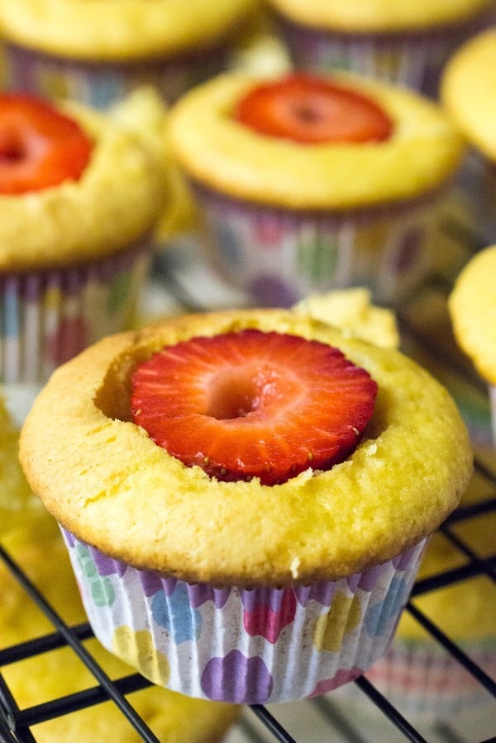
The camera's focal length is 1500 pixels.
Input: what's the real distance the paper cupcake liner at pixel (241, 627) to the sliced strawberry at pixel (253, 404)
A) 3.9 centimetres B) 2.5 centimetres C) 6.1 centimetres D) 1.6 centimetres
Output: A) 3.9 centimetres
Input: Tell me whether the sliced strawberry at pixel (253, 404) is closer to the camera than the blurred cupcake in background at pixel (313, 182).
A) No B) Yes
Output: B) Yes
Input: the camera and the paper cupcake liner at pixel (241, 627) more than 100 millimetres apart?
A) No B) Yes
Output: B) Yes
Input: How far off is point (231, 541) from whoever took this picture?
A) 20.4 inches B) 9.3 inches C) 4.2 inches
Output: B) 9.3 inches
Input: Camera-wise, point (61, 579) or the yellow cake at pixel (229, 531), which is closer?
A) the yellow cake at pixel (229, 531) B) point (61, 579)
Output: A) the yellow cake at pixel (229, 531)
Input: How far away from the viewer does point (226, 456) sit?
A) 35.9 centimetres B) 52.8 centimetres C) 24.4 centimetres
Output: C) 24.4 centimetres
